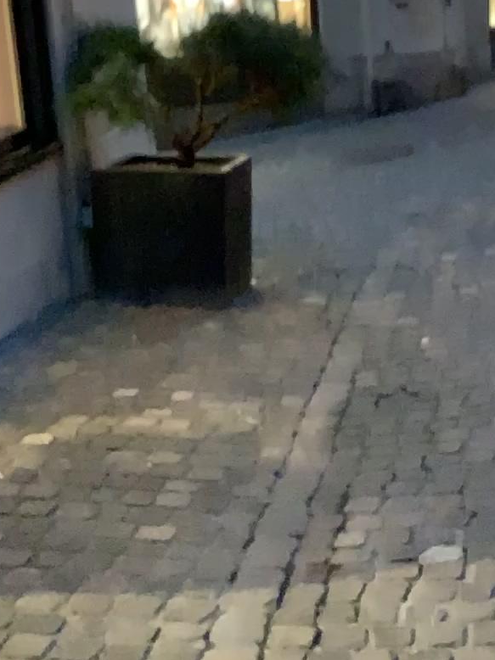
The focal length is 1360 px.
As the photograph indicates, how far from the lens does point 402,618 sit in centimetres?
291

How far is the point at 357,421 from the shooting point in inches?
166

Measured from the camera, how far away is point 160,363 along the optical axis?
489 centimetres

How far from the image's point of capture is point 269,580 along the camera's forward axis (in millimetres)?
3184

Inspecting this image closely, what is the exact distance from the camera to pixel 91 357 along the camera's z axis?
195 inches
